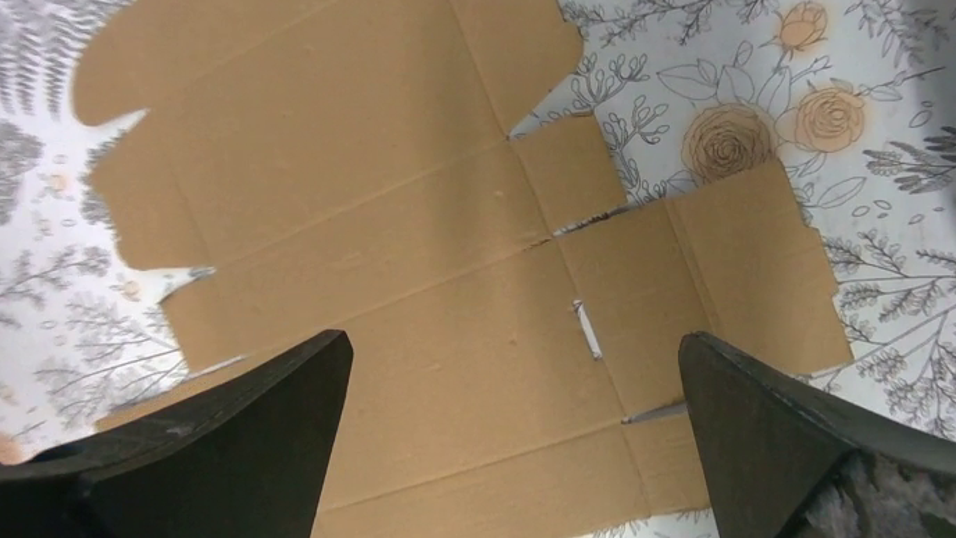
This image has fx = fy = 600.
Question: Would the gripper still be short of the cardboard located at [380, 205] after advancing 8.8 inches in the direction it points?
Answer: No.

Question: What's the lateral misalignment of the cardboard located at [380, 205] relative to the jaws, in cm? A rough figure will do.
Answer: Left: 7 centimeters.

